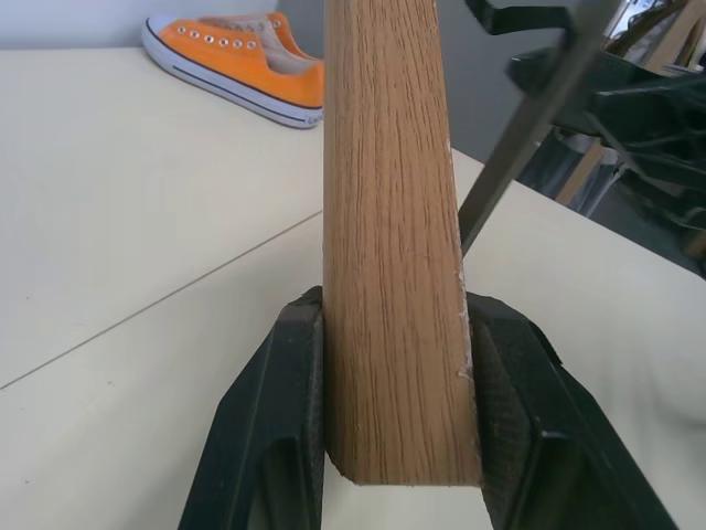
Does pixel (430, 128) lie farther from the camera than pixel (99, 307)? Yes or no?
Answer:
No.
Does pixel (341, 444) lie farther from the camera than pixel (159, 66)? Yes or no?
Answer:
No.
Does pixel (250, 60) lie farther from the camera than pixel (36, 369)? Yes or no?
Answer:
Yes.
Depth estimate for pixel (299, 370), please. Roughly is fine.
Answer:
About 0.07 meters from the camera.
